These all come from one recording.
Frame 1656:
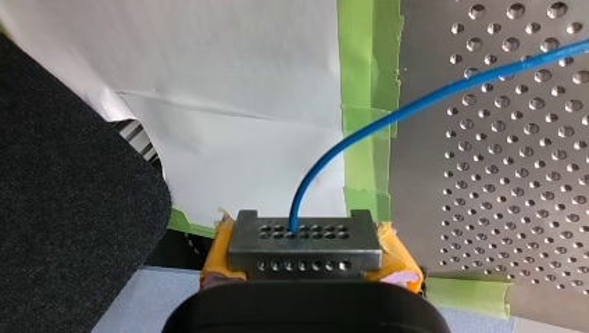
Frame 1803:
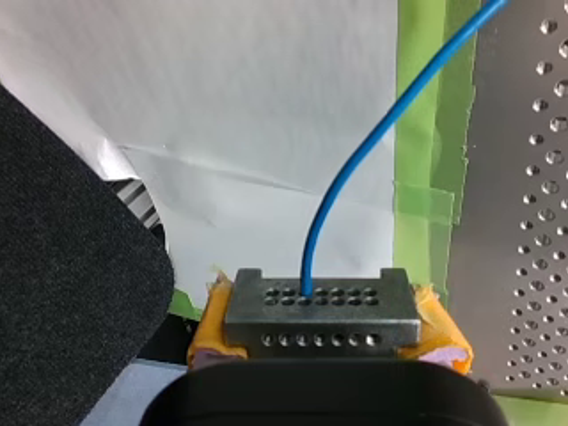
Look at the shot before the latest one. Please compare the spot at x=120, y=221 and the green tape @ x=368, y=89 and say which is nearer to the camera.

For the spot at x=120, y=221 versus the green tape @ x=368, y=89, closer to the camera is the green tape @ x=368, y=89.

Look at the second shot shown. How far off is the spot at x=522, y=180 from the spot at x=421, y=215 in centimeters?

As the crow flies, the spot at x=421, y=215 to the spot at x=522, y=180 is 7.0 cm.

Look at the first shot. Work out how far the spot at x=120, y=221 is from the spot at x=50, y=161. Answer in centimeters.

The real-world distance between the spot at x=120, y=221 and the spot at x=50, y=161 is approximately 10.0 cm.

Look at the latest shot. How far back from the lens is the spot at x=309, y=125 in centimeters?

The scene depth at the spot at x=309, y=125 is 35.2 cm.

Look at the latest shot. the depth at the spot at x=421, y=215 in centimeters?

The scene depth at the spot at x=421, y=215 is 34.7 cm.

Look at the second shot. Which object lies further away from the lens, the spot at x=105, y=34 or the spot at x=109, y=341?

Of the spot at x=105, y=34 and the spot at x=109, y=341, the one farther from the camera is the spot at x=109, y=341.

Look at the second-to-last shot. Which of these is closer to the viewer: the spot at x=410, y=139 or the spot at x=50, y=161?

Between the spot at x=410, y=139 and the spot at x=50, y=161, the lens is nearest to the spot at x=410, y=139.

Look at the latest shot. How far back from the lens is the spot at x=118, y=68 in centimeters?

From the lens, the spot at x=118, y=68 is about 42.2 cm away.

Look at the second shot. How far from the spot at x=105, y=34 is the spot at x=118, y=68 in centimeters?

From the spot at x=118, y=68 to the spot at x=105, y=34 it is 2.8 cm.

